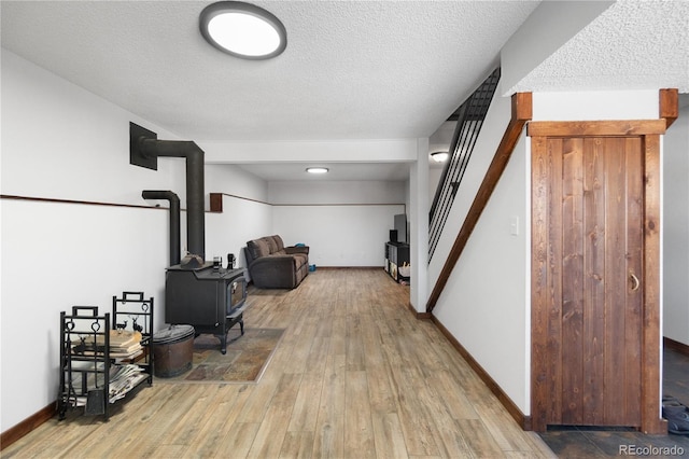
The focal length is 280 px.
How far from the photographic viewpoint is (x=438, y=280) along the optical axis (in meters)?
3.33

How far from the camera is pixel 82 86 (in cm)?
221

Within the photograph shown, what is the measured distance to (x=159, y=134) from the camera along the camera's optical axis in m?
3.21

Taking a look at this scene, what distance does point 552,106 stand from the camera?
69.6 inches

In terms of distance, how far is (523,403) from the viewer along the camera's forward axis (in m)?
1.80

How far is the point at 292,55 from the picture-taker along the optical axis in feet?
5.89

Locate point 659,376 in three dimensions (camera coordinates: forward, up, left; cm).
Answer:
(174, -91, -194)

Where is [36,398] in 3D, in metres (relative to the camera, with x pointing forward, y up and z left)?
(1.84, -1.10, 2.00)

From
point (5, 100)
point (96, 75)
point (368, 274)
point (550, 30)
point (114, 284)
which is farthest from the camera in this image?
point (368, 274)

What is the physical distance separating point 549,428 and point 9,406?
3.33 metres

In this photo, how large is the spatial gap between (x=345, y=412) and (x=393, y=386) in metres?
0.50

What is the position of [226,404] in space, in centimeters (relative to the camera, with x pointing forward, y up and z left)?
(206, -128, 86)

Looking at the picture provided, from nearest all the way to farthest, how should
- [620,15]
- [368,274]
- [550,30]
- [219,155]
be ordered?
[620,15]
[550,30]
[219,155]
[368,274]

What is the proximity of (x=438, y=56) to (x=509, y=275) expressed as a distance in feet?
5.03

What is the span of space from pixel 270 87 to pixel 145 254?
82.5 inches

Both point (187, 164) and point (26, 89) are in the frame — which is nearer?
point (26, 89)

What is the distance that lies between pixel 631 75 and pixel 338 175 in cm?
573

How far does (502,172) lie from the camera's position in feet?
6.75

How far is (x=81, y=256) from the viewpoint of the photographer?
2.17 meters

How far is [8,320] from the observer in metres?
1.69

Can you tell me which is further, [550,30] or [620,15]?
[550,30]

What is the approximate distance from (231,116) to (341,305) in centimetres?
314

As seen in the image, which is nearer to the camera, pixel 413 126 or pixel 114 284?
pixel 114 284
